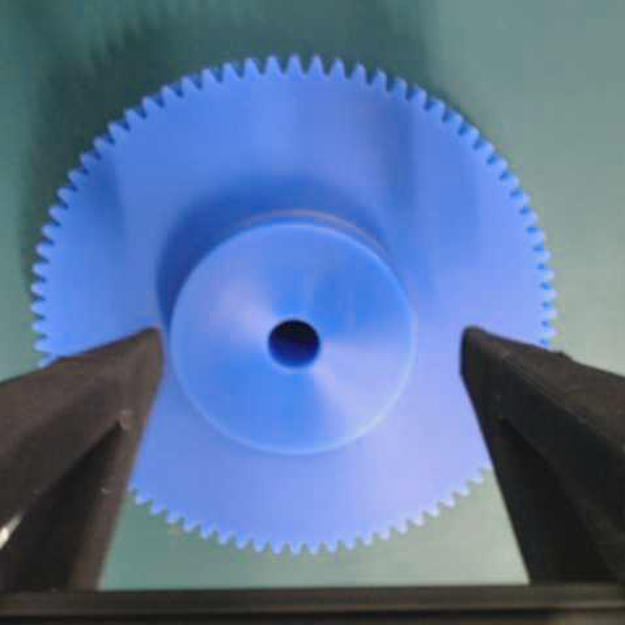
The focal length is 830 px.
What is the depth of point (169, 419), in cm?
21.0
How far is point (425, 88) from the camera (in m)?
0.204
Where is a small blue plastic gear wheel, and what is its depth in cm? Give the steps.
Position in the image: (289, 304)
Edge pixels: (162, 89), (437, 506)
Size in the image = √((437 − 162)² + (506 − 89)²) = 500 px
Physical size ≈ 12.5 cm
Depth = focal length × physical size / size in the image = 830 × 12.5 / 500 = 20.8 cm
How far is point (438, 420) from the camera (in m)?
0.213
